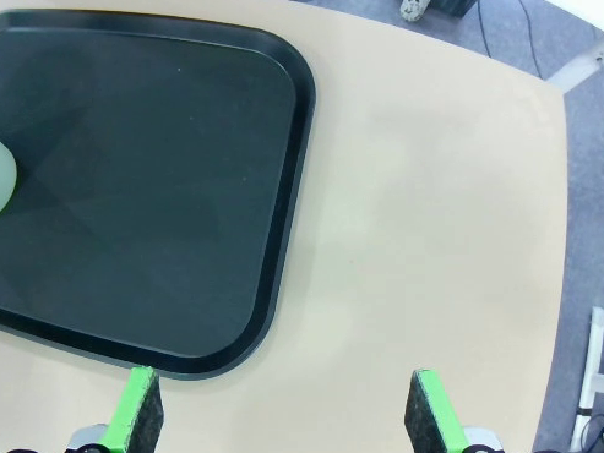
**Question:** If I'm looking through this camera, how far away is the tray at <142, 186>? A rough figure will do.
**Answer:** 31 centimeters

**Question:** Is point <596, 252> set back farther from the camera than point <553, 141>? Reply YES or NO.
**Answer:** YES

